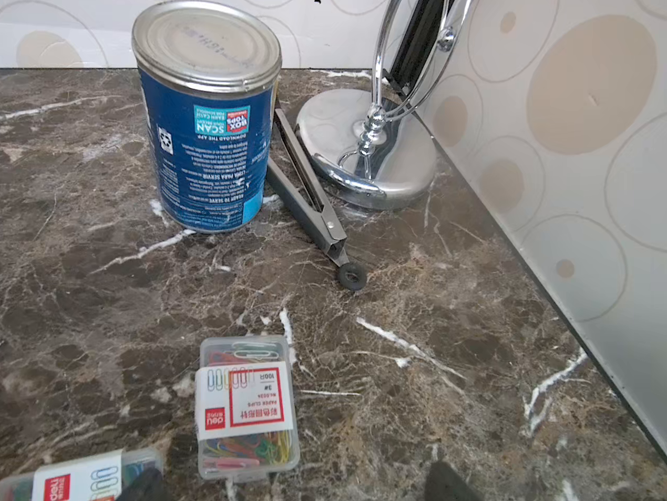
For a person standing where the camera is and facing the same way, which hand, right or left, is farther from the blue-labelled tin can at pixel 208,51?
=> right
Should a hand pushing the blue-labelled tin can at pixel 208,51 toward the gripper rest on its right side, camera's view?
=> no
